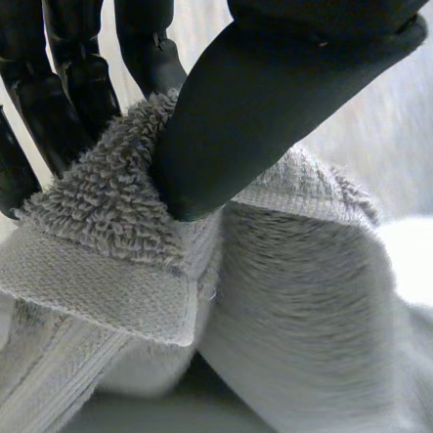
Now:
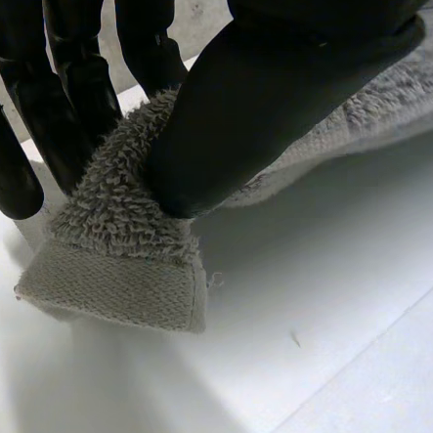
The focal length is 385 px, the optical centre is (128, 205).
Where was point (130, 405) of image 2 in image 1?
out of view
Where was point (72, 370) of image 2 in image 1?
out of view
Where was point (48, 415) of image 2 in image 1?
out of view
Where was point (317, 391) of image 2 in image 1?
out of view
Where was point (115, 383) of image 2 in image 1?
out of view
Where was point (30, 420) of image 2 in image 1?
out of view
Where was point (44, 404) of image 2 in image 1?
out of view
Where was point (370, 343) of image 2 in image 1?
out of view
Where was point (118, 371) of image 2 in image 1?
out of view
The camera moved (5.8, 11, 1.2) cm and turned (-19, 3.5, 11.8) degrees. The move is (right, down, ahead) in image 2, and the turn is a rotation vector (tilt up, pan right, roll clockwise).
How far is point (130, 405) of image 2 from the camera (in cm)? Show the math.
Match in image 1: out of view, so can't triangulate
Depth ≈ 23.6 cm
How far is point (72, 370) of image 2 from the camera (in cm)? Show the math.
Match in image 1: out of view, so can't triangulate
Depth ≈ 26.6 cm
